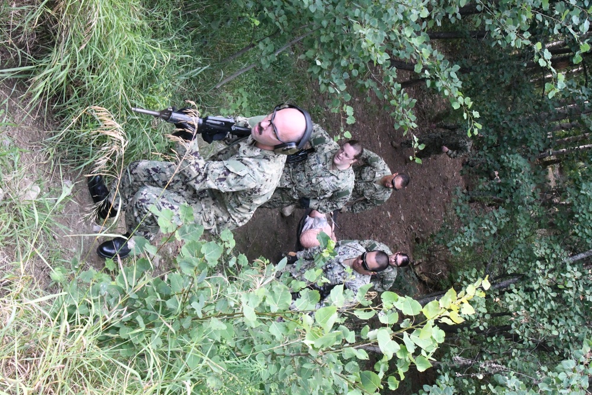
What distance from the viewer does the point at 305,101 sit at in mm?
6227

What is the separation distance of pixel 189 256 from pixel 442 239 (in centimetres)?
554

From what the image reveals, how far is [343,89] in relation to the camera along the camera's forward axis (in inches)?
140

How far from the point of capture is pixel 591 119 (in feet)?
17.6

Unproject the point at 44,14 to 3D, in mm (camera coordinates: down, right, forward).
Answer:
(-1175, -1614, 2670)

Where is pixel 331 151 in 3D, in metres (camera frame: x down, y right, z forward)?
(-0.48, 0.38, 4.36)

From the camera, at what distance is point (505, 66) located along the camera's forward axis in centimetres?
634

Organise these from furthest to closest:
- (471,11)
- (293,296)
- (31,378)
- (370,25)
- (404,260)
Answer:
(471,11) > (404,260) > (293,296) > (370,25) > (31,378)

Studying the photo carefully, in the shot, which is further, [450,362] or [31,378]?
[450,362]

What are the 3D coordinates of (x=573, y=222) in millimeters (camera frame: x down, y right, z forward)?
(328, 3578, 5352)

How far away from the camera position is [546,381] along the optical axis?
138 inches

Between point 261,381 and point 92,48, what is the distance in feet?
7.85

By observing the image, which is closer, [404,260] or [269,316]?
[269,316]

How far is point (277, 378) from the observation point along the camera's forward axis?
2266 mm

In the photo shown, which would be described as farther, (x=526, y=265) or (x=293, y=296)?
(x=526, y=265)

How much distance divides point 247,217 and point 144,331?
1480 millimetres

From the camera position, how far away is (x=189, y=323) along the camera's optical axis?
6.28 ft

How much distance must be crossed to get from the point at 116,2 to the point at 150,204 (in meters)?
1.41

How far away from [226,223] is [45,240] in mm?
1228

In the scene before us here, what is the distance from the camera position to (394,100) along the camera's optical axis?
11.9ft

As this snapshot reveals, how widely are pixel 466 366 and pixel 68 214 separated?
473 centimetres

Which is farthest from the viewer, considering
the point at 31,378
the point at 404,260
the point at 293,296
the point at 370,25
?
the point at 404,260

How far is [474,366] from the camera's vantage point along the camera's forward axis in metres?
4.80
